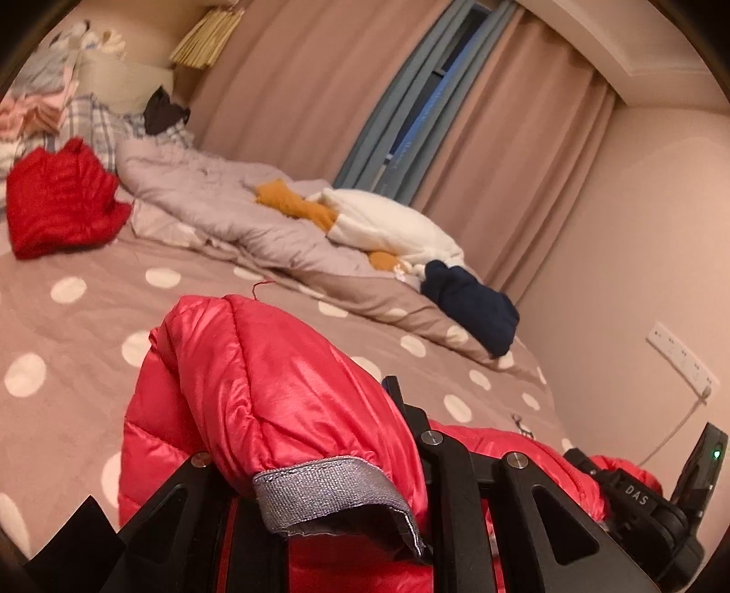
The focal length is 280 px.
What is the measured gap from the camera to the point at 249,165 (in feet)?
3.444

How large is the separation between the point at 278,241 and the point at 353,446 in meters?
0.573

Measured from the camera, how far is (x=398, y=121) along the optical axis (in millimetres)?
1090

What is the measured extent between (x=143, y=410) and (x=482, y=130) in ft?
4.976

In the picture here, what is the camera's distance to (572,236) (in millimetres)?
1212

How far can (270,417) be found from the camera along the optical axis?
0.061 metres

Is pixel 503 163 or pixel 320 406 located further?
pixel 503 163

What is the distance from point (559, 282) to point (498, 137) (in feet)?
2.690

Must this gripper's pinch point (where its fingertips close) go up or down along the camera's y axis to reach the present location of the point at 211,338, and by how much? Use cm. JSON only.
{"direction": "up", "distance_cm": 2.7}

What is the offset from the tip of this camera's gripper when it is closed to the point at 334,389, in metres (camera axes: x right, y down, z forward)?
(-0.008, -0.014, -0.057)

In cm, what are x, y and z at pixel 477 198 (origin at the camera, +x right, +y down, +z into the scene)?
(56.8, -57.5, 124.0)

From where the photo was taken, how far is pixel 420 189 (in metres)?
1.229

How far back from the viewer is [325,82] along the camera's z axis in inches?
39.77

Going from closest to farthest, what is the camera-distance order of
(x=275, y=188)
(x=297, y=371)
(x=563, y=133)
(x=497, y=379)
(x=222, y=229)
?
(x=297, y=371), (x=222, y=229), (x=497, y=379), (x=275, y=188), (x=563, y=133)

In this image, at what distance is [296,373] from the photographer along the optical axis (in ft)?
0.240

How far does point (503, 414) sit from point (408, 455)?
0.559 meters

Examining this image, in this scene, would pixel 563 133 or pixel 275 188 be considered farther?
pixel 563 133

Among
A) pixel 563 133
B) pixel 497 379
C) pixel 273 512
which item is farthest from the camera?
pixel 563 133

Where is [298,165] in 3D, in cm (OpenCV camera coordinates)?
(-31.8, -72.0, 121.1)

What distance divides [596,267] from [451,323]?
1.009m

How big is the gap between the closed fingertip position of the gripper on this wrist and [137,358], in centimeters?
28.8

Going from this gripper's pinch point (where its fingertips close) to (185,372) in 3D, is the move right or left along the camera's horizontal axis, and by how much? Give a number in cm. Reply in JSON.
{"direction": "left", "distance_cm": 5.9}

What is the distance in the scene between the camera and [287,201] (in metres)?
0.743

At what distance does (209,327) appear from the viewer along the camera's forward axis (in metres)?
0.085

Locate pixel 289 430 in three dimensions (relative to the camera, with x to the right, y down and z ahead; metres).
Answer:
(-0.017, 0.027, 0.060)

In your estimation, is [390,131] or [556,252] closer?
[390,131]

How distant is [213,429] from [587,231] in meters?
1.686
